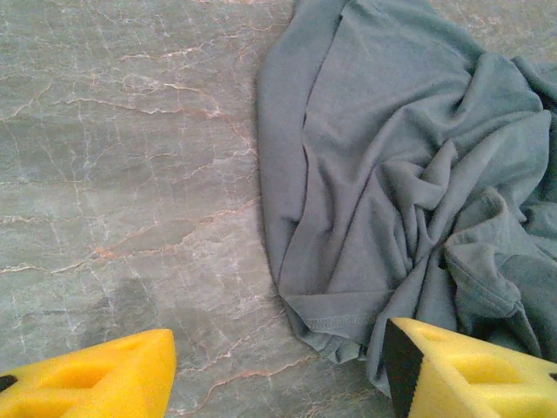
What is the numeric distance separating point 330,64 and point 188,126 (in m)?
0.145

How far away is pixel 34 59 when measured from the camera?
8.34 inches

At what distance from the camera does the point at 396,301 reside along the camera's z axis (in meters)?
0.216

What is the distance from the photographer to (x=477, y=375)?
65 millimetres

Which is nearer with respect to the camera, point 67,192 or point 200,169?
point 67,192

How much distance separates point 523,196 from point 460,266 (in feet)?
0.551

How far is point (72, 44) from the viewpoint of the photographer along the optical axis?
223 mm

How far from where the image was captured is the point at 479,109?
0.344 m

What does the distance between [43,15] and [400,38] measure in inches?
12.33

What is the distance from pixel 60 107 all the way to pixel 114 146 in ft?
0.129

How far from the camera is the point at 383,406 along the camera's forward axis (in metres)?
0.245

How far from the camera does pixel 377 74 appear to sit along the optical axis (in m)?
0.324

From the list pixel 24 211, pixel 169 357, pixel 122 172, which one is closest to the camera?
pixel 169 357

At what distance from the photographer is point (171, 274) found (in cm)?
21.2

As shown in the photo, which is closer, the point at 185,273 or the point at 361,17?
the point at 185,273

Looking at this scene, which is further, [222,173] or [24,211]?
[222,173]

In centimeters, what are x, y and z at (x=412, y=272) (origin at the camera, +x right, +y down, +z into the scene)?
(9.3, 4.2, 23.0)

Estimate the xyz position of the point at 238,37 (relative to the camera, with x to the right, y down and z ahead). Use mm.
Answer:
(-29, -139, 274)

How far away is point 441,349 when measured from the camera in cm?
6.7

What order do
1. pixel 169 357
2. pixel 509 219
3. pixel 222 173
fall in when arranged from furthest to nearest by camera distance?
pixel 509 219
pixel 222 173
pixel 169 357

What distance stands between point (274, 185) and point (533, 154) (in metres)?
0.268

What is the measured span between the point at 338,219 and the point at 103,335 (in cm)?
16.1

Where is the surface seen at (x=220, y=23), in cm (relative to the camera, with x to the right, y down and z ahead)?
(-4.3, -14.9, 27.1)
